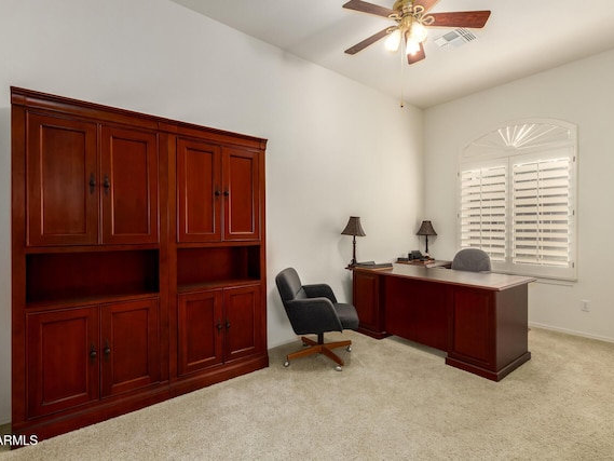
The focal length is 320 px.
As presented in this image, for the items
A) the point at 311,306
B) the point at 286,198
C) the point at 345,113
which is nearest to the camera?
the point at 311,306

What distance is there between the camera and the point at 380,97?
4.96m

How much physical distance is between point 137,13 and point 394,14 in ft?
7.20

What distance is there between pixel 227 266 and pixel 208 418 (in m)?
1.40

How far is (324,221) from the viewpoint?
4.19m

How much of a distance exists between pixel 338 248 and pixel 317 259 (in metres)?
0.40

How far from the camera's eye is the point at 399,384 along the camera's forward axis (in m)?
2.76

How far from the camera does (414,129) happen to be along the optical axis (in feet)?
18.3

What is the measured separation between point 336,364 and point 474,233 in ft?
10.6

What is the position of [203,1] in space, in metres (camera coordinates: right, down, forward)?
(-0.96, -2.11, 2.95)

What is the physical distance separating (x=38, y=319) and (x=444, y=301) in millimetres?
3404

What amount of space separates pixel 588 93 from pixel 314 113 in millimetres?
3356

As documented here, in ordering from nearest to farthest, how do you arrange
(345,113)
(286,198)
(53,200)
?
(53,200) → (286,198) → (345,113)

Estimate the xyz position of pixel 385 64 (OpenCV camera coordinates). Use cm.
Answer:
(100, -212, 408)

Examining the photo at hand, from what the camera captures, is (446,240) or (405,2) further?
(446,240)

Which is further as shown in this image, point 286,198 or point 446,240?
point 446,240

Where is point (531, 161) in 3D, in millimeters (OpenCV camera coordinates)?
(3074, -945, 4385)

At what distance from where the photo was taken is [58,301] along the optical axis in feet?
7.19

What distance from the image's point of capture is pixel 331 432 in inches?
83.8

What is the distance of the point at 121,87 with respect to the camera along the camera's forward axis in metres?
2.72

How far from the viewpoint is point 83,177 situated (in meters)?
2.21

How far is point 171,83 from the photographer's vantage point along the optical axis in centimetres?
298

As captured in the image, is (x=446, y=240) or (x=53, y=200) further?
(x=446, y=240)
